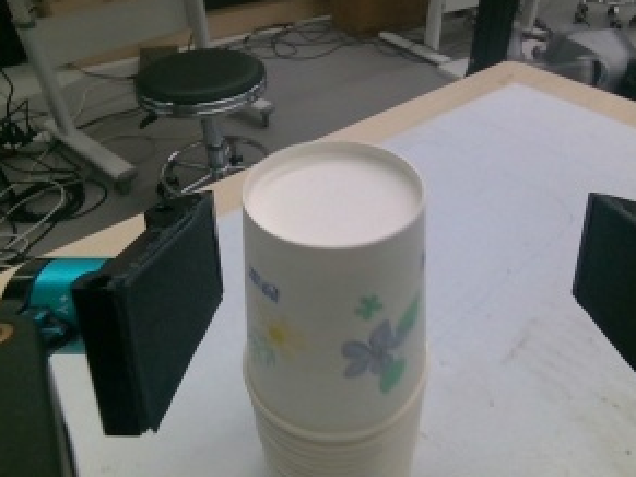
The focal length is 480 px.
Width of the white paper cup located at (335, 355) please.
Probably around 5.2 cm.
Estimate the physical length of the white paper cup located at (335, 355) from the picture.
close to 9.5 cm
